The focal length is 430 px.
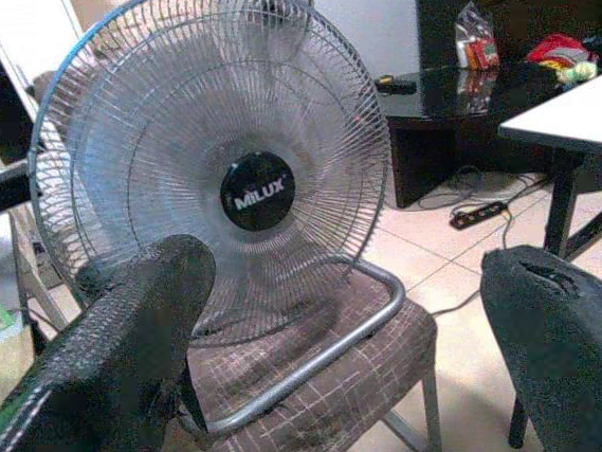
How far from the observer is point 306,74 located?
18.54 inches

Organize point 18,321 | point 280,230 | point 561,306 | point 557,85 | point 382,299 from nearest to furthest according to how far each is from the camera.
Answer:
1. point 561,306
2. point 18,321
3. point 280,230
4. point 382,299
5. point 557,85

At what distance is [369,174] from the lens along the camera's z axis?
0.54m

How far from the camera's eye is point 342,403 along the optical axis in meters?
0.57

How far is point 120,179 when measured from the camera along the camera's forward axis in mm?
420

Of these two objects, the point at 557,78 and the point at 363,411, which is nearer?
the point at 363,411

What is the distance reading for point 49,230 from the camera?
42.1cm

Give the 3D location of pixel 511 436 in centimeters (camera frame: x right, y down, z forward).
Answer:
(40.9, 40.9, 83.1)

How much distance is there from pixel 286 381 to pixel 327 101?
0.36 m

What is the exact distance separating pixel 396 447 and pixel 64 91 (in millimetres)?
872

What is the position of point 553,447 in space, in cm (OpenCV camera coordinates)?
(4.4, 3.8, 7.4)

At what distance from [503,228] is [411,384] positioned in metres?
0.95

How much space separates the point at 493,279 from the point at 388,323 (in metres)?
0.57

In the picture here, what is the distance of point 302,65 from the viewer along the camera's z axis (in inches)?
18.33

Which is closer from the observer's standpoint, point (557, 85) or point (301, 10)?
point (301, 10)

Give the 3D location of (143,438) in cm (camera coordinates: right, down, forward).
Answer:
(-2.5, 3.4, 6.9)

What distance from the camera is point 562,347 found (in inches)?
2.74

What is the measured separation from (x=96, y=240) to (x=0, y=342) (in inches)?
4.54

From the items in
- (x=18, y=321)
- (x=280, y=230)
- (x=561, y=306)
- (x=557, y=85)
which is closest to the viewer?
(x=561, y=306)

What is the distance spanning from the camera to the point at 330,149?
1.661ft

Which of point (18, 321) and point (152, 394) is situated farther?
point (18, 321)

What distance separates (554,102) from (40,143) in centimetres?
59.9

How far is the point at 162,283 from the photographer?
0.250ft
